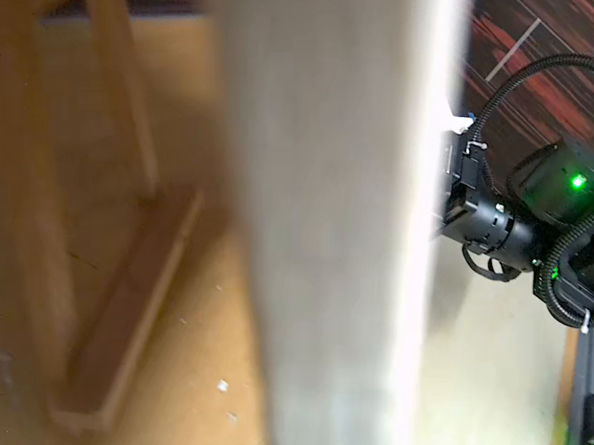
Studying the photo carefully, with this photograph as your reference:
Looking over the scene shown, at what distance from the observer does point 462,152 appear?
1.322 feet

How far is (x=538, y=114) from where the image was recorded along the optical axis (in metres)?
0.71

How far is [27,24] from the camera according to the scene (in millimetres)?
173

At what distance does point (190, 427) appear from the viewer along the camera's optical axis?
0.34m

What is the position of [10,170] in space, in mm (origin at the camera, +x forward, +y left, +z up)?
(195, 112, 19)

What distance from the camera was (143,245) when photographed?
0.35 m

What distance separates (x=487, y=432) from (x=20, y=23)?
0.50 metres

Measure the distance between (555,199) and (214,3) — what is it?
410mm

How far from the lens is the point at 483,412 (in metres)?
0.49

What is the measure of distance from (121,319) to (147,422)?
6.9 centimetres

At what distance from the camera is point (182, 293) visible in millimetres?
396

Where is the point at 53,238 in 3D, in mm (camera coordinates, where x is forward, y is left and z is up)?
(221, 108, -6)

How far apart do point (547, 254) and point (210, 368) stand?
305 millimetres

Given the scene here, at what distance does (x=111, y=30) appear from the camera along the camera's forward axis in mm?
254

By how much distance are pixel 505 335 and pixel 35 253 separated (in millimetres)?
545

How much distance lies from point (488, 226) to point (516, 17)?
1.347ft

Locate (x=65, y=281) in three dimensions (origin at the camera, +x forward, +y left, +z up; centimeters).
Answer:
(24.1, 11.1, -2.7)

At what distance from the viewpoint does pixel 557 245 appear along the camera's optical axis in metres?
0.41
